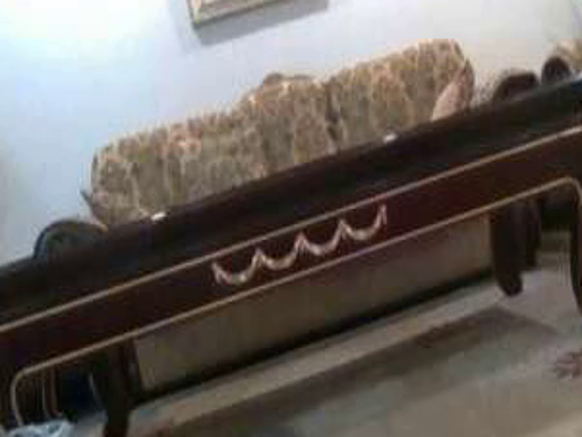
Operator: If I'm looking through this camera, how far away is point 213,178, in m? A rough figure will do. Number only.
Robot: 3.06
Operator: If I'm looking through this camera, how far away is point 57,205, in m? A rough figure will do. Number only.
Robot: 3.57
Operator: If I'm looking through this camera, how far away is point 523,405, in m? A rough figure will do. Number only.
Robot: 1.28
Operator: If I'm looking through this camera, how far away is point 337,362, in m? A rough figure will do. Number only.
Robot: 2.24
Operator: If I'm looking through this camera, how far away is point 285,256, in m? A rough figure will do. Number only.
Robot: 1.59
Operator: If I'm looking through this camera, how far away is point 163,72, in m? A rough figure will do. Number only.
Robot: 3.62
